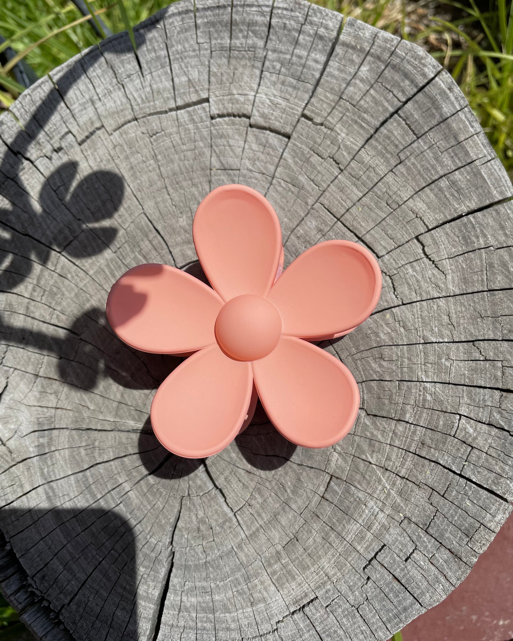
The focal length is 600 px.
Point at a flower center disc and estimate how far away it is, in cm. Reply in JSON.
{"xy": [248, 327], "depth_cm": 15.1}
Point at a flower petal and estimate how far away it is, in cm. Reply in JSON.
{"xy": [237, 241], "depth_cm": 16.1}
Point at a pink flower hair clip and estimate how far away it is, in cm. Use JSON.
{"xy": [249, 329], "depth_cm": 15.1}
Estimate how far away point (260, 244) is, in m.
0.16
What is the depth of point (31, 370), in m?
0.17
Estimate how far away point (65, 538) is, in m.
0.16
